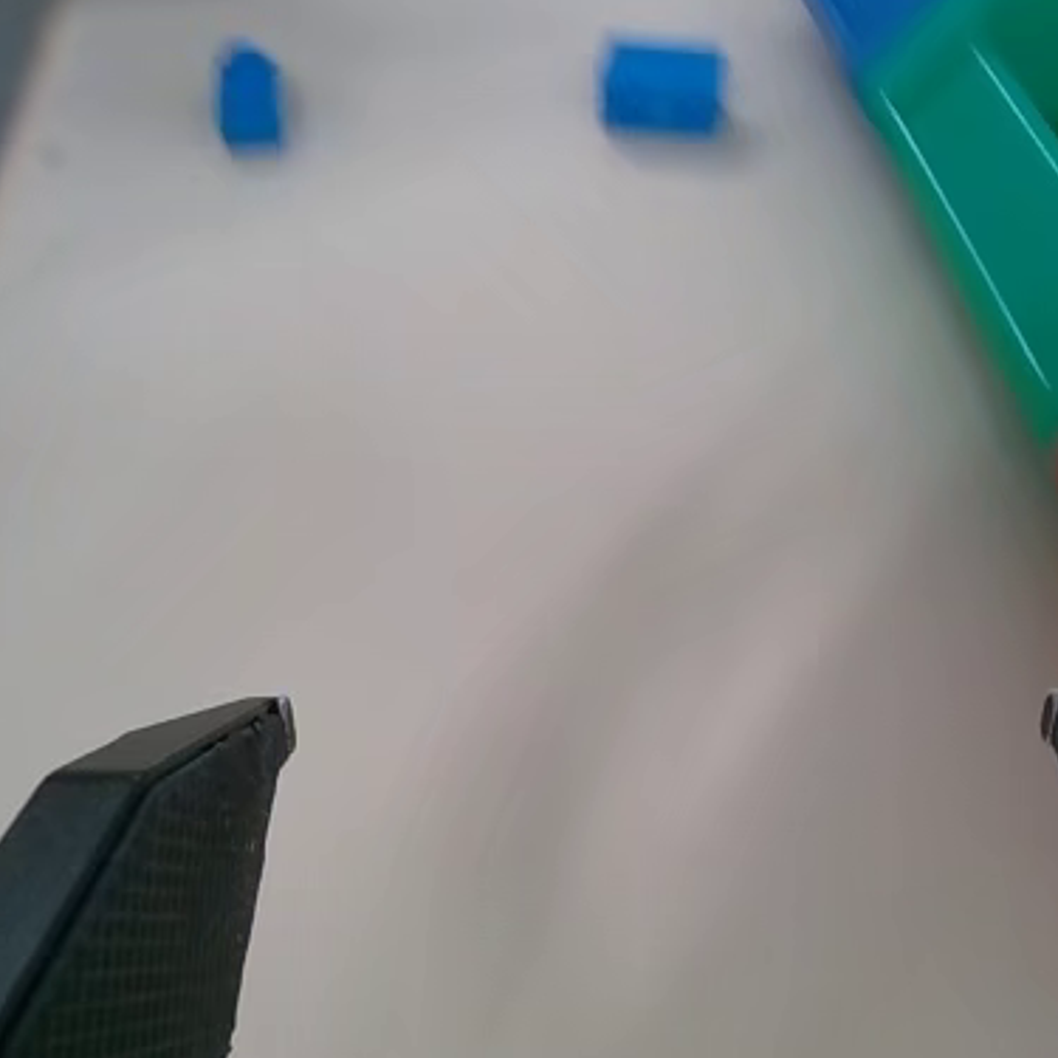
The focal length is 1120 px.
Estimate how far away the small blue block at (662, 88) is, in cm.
29.4
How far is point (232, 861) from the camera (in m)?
0.086
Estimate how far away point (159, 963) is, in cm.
7.1
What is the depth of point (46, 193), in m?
0.274
